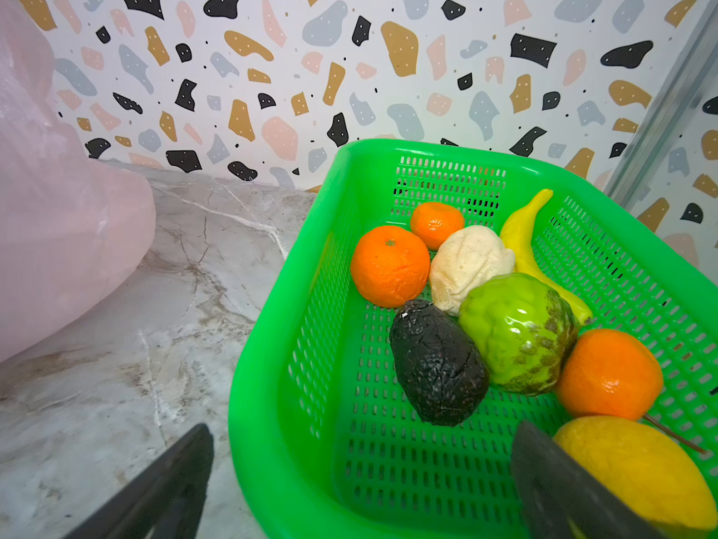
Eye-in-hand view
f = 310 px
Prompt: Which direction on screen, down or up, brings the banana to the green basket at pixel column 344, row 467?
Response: Down.

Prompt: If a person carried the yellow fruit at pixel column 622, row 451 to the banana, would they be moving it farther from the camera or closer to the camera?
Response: Farther.

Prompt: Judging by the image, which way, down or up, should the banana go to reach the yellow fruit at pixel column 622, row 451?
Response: Down.

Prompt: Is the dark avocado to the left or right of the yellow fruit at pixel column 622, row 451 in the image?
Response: Left.

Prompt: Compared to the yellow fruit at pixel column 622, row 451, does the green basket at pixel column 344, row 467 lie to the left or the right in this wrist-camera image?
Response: Left.

